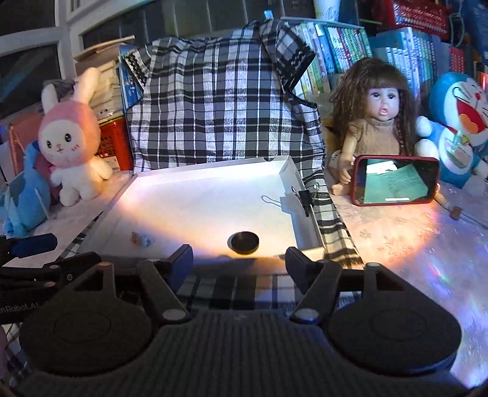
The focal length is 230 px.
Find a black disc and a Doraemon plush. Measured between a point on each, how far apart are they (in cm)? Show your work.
Black disc: at (244, 243), depth ~ 27.0 cm
Doraemon plush: at (429, 145), depth ~ 28.8 cm
Offset across the image ~ 35.3 cm
Depth offset = 28.8 - 27.0 = 1.8 cm
Total distance = sqrt(offset across the image**2 + depth offset**2) = sqrt(35.3**2 + 1.8**2) = 35.3 cm
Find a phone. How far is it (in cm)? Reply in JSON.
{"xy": [382, 180], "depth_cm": 29.9}
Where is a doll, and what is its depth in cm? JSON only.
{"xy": [373, 117], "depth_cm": 32.0}
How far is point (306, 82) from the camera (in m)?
0.451
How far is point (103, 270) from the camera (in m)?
0.076
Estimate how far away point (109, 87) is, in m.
0.416
